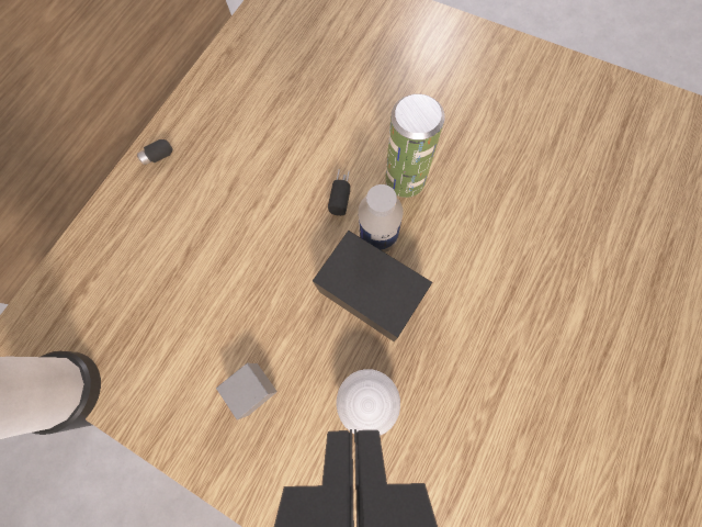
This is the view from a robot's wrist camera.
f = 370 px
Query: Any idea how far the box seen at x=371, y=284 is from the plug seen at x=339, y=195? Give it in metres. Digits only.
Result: 0.129
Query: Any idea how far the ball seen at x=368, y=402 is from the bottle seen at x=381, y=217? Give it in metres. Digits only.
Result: 0.182
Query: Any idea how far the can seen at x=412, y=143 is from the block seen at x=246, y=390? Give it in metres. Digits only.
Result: 0.305
